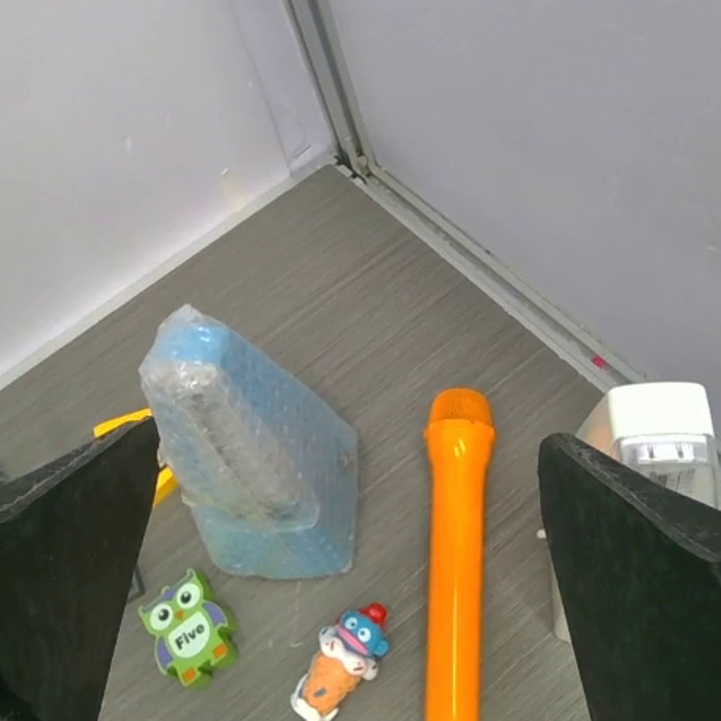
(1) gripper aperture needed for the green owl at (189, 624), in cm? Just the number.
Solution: 5.3
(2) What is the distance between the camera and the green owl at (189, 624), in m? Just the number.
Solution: 0.466
